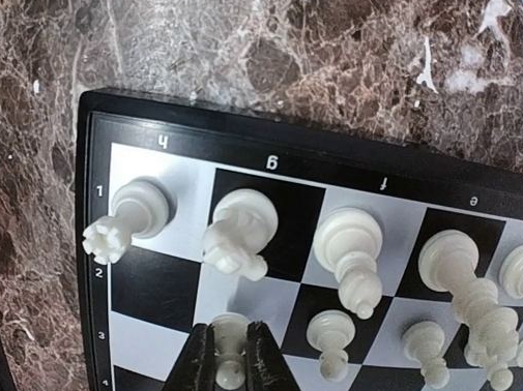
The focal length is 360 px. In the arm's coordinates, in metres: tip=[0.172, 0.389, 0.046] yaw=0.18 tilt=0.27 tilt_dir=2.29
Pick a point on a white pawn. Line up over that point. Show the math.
White pawn: at (331, 330)
Where the gripper would land: (237, 306)
Gap right in the picture: about 0.030 m
Gap up in the picture: about -0.003 m
Picture right, in the arm's axes = (cos(yaw), sin(yaw)) = (cos(0.18), sin(0.18)) = (0.984, 0.179)
Picture up, in the arm's axes = (-sin(yaw), cos(yaw)) = (-0.179, 0.984)
Move = gap right * picture right + gap up * picture up = 0.030 * (0.984, 0.179) + (-0.003) * (-0.179, 0.984) = (0.030, 0.002) m
Target = tip + move = (0.172, 0.389) + (0.030, 0.002) = (0.202, 0.391) m
Distance to move = sqrt(0.030^2 + 0.002^2) = 0.030 m
Lined up already (within 0.02 m)? 0.030 >= 0.02, so no
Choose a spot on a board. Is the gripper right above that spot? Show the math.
Board: at (142, 302)
Where the gripper would land: (237, 306)
Gap right in the picture: about -0.034 m
Gap up in the picture: about -0.003 m
Picture right, in the arm's axes = (cos(yaw), sin(yaw)) = (cos(0.18), sin(0.18)) = (0.984, 0.179)
Picture up, in the arm's axes = (-sin(yaw), cos(yaw)) = (-0.179, 0.984)
Move = gap right * picture right + gap up * picture up = -0.034 * (0.984, 0.179) + (-0.003) * (-0.179, 0.984) = (-0.033, -0.009) m
Target = tip + move = (0.172, 0.389) + (-0.033, -0.009) = (0.139, 0.380) m
Distance to move = sqrt((-0.033)^2 + (-0.009)^2) = 0.034 m
Lined up (within 0.02 m)? 0.034 >= 0.02, so no
